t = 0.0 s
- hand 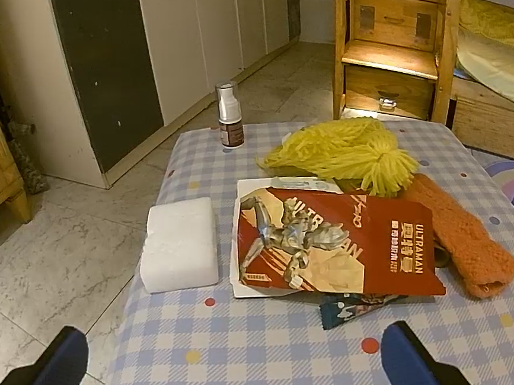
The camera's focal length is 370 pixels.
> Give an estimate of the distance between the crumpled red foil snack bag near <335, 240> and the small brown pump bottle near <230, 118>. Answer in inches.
roughly 11.1 inches
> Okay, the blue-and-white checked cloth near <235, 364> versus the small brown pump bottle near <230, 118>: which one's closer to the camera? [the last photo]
the blue-and-white checked cloth
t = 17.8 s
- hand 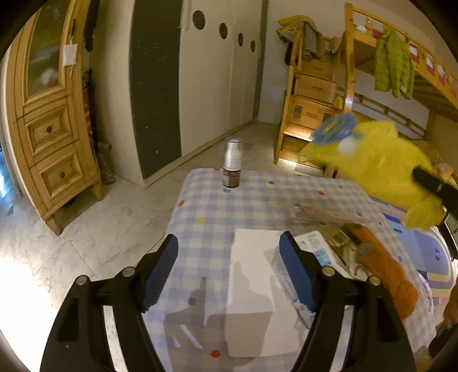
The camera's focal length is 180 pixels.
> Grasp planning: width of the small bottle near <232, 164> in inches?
roughly 1.3 inches
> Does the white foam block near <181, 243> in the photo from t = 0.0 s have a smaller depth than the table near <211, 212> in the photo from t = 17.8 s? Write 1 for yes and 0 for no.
0
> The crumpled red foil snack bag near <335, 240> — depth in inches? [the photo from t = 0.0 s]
roughly 11.2 inches
